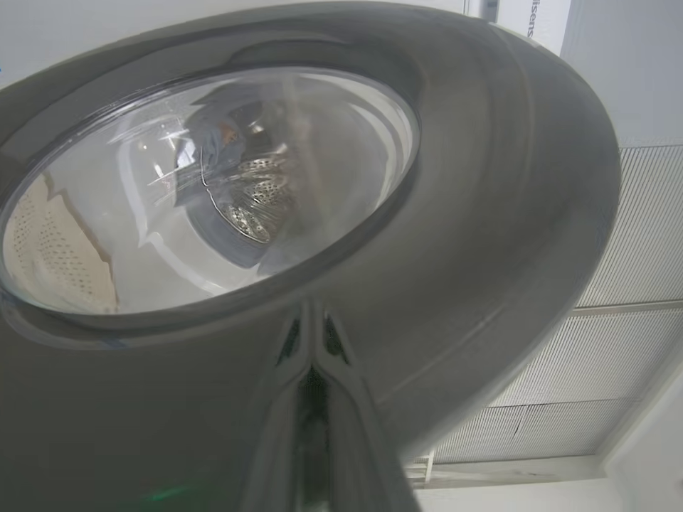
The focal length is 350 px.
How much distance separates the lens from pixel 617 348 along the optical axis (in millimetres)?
1794

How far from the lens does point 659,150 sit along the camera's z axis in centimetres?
127.9

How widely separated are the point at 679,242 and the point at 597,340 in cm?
58.4

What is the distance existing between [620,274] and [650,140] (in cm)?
59.4

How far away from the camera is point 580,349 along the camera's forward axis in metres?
1.798

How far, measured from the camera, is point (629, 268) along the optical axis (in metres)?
1.547

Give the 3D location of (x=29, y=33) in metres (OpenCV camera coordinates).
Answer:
(-0.365, -0.261, 0.360)

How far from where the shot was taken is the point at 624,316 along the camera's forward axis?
1684 millimetres

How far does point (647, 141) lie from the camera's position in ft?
4.210

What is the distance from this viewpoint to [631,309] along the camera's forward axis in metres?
1.666

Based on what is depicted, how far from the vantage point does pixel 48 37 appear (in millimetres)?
364

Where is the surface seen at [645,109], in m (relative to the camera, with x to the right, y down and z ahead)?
(1.086, -0.525, 1.231)

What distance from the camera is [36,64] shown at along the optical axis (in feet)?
1.253

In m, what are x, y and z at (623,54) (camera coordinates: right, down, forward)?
(0.942, -0.673, 1.139)

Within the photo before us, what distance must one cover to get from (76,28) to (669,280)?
2187mm
